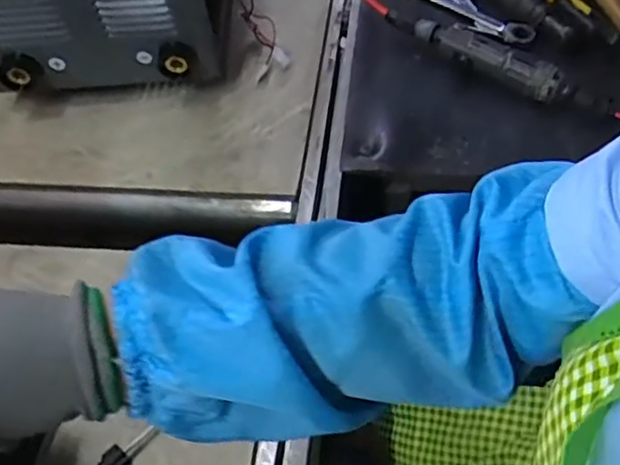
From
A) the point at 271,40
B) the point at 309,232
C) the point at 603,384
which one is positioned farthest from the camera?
the point at 271,40

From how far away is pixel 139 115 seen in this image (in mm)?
741

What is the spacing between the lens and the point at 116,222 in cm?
73.9

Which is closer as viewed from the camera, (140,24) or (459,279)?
(459,279)

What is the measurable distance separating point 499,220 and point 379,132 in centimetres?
36.1

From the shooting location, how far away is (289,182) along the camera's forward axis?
0.679m

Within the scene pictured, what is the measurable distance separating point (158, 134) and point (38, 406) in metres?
0.434

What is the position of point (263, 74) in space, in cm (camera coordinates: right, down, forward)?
(-5.4, -18.3, 75.6)

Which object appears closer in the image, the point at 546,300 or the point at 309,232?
the point at 546,300

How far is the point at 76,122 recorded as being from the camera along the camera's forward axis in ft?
2.427

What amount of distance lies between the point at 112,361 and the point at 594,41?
0.597 metres

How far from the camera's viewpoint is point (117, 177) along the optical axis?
696 mm

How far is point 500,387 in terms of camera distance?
363 mm

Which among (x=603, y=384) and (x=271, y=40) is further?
(x=271, y=40)

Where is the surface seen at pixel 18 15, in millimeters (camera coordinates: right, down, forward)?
(-281, -211, 654)

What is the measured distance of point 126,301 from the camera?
33.0 centimetres

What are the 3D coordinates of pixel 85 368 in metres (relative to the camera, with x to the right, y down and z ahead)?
(-0.102, 0.062, 0.320)

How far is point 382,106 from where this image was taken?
27.91 inches

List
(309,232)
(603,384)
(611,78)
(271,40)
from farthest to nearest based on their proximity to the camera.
(271,40)
(611,78)
(309,232)
(603,384)

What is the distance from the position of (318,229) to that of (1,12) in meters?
0.456

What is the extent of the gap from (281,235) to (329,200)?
0.291 m

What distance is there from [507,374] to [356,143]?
371mm

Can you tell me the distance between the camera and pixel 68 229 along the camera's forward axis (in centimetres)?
76.3
